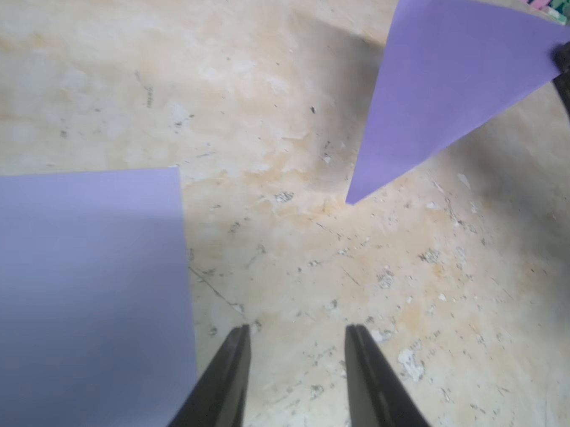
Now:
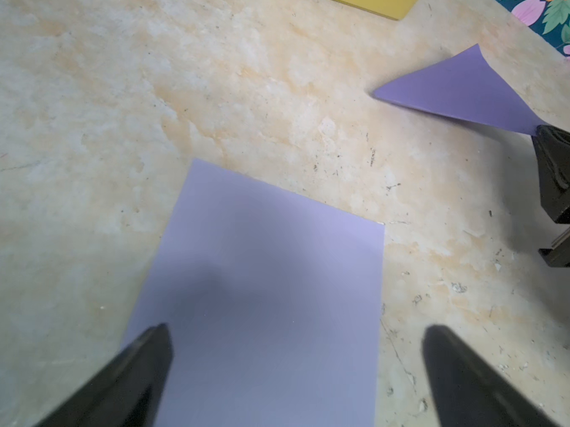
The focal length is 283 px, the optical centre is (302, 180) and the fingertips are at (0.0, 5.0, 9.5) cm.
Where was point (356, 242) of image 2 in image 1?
[139, 201]
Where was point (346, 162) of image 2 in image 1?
[111, 113]
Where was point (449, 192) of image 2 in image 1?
[260, 104]
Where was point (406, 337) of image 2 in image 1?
[225, 271]
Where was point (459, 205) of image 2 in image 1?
[274, 114]
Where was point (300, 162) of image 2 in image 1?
[42, 134]
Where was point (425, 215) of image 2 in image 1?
[231, 138]
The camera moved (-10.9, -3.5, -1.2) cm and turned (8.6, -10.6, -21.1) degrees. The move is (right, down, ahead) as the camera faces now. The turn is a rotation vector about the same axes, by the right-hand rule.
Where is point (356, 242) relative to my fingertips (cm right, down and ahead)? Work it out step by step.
Same point in image 1: (139, 201)
Lens distortion: small
With the camera's turn undone = (139, 201) rotated by (-8.6, 10.6, 21.1) degrees = (197, 193)
Shift in x = 197 - 356 = -159 px
Pixels from centre = 197 - 302 = -105 px
Depth = (focal length × move right - pixels from centre × move ahead) / shift = (283 × (-10.9) - (-105) × (-1.2)) / (-159) = (-3084.7 - 126) / (-159) = -3210.7 / (-159) = 20.2 cm
Right of the camera ≈ 3.9 cm
Down from the camera ≈ 4.2 cm
Offset = (right, down, depth) - fingertips = (3.9, 4.2, 20.2) - (0.0, 5.0, 9.5) = (3.9, -0.8, 10.7) cm
Would the fingertips close on that exact spot? no
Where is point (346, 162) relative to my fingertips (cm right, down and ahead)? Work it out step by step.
Same point in image 1: (111, 113)
Lens distortion: small
With the camera's turn undone = (111, 113) rotated by (-8.6, 10.6, 21.1) degrees = (208, 113)
Shift in x = 208 - 346 = -138 px
Pixels from centre = 208 - 302 = -94 px
Depth = (focal length × move right - pixels from centre × move ahead) / shift = (283 × (-10.9) - (-94) × (-1.2)) / (-138) = (-3084.7 - 112.8) / (-138) = -3197.5 / (-138) = 23.2 cm
Right of the camera = (x - centre x) × depth / focal length = (346 - 302) × 23.2 / 283 = 3.6 cm
Down from the camera = (y - centre y) × depth / focal length = (162 - 180) × 23.2 / 283 = -1.5 cm
Offset = (right, down, depth) - fingertips = (3.6, -1.5, 23.2) - (0.0, 5.0, 9.5) = (3.6, -6.5, 13.7) cm
Would the fingertips close on that exact spot? no
